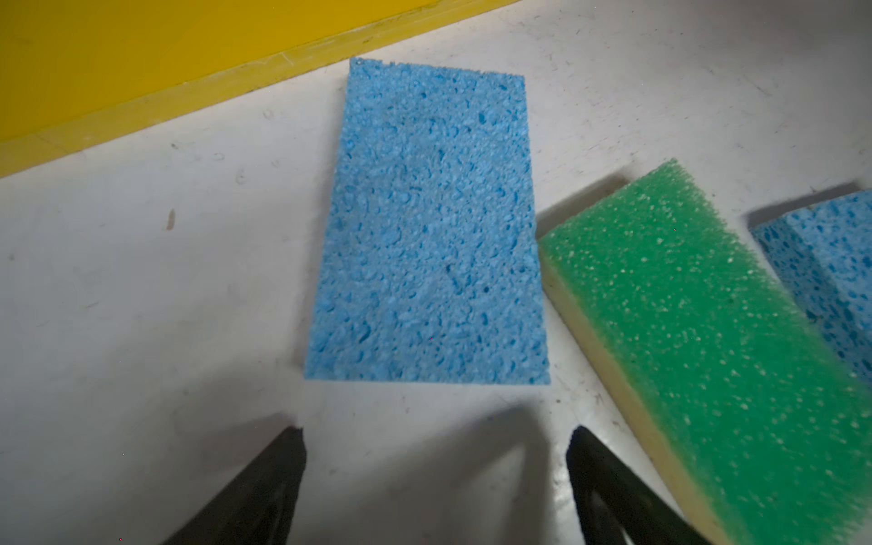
Input: how long is the thing, the blue sponge near (428, 299)
Output: About 11.7 centimeters
Input: Before the grasp: does the blue sponge near (428, 299) fit within a 20 centimeters grip aperture?
Output: Yes
Input: Compute the depth of the bright green sponge near (740, 402) in camera coordinates.
Output: About 9.6 centimeters
Input: What is the distance between the blue sponge near (428, 299) and the bright green sponge near (740, 402), measured point to point?
Output: About 10.2 centimeters
